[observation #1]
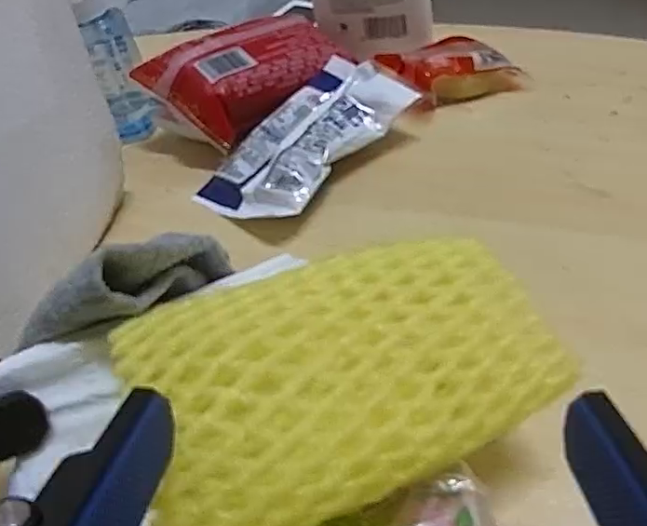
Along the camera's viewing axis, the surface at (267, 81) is 12.1 inches out.
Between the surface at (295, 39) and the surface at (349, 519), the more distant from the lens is the surface at (295, 39).
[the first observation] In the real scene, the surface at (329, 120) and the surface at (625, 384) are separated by 7.4 inches, point to point.
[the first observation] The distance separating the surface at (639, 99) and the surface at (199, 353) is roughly 11.7 inches.
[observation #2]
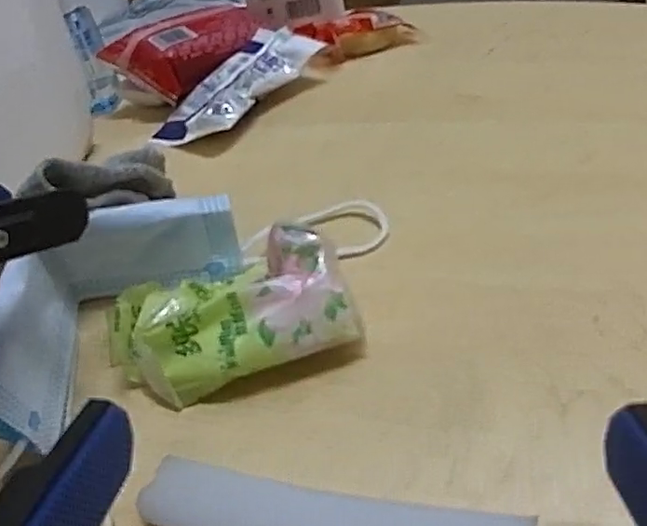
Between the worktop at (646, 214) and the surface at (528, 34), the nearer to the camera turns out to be the worktop at (646, 214).
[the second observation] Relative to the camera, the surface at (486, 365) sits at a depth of 6.9 inches.
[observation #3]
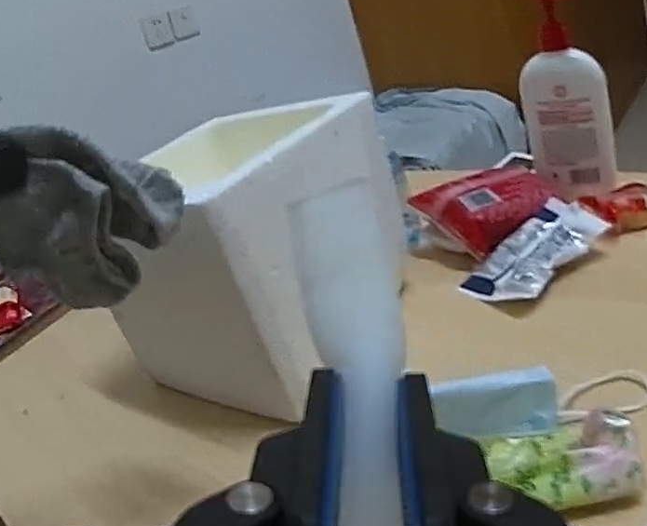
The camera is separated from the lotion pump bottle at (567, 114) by 18.0 inches.
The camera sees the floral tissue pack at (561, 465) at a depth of 9.4 inches.
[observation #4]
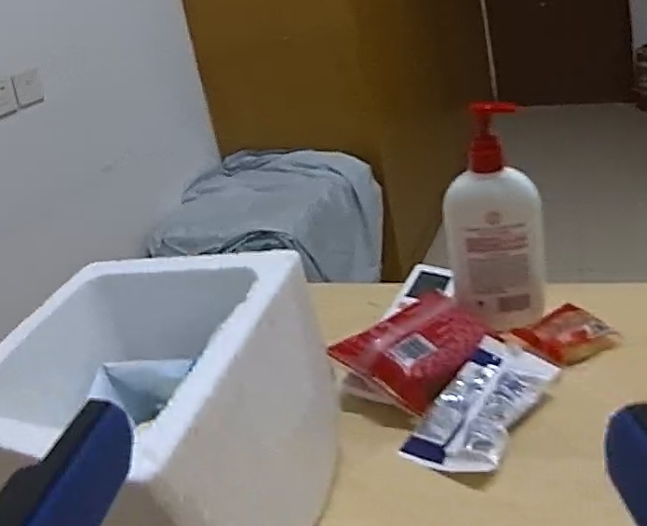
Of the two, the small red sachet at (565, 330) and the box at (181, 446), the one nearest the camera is the box.
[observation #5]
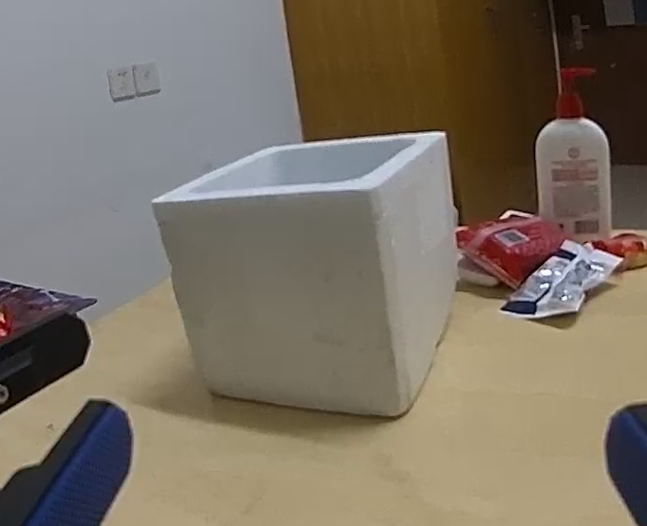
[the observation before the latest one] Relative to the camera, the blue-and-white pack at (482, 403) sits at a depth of 15.1 inches.
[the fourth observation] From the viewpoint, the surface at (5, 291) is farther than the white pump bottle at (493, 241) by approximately 29.8 inches.
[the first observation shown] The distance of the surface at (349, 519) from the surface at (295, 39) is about 11.0 inches.
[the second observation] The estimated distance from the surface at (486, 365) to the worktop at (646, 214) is 4.0 inches.
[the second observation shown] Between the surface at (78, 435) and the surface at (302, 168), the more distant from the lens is the surface at (302, 168).
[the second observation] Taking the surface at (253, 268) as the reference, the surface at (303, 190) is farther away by 2.2 inches.
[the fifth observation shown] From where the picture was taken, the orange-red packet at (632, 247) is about 20.0 inches away.
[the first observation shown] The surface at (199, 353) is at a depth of 5.2 inches.
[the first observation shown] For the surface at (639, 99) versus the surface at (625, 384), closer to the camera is the surface at (625, 384).
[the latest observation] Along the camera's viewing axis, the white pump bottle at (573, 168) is 21.7 inches out.
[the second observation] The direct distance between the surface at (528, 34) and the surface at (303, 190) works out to 9.0 inches.
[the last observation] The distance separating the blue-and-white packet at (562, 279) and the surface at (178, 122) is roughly 52.2 inches.
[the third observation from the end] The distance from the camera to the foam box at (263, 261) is 12.5 inches.
